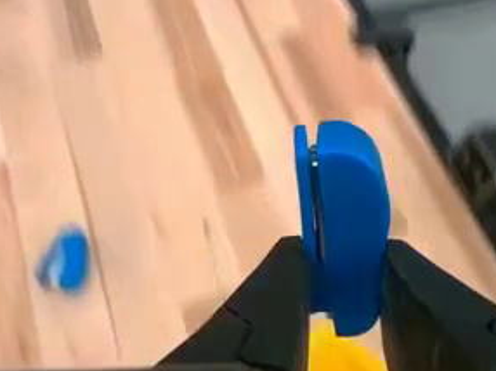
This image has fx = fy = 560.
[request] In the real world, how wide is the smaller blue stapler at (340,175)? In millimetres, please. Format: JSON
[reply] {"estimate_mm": 15}
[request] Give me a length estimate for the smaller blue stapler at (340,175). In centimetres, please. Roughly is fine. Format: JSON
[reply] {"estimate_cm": 4}
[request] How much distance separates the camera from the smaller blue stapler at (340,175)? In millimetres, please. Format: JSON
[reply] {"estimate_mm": 95}
